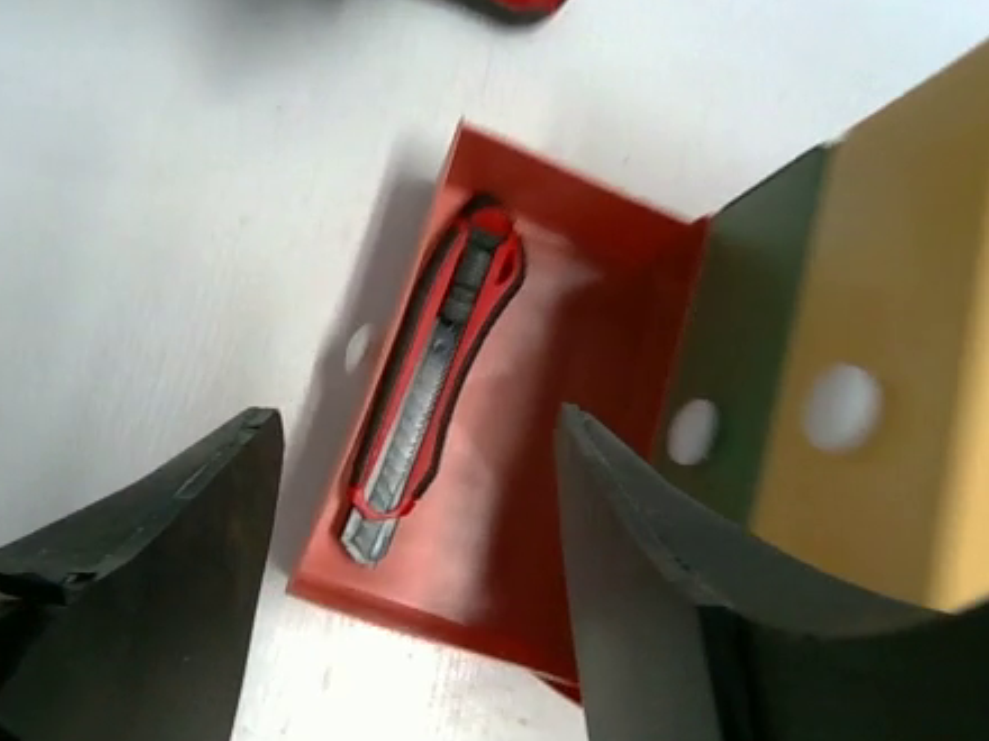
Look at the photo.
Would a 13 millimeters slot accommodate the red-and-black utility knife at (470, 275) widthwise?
no

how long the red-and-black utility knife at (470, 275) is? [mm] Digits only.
156

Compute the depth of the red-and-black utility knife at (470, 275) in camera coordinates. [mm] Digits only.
368

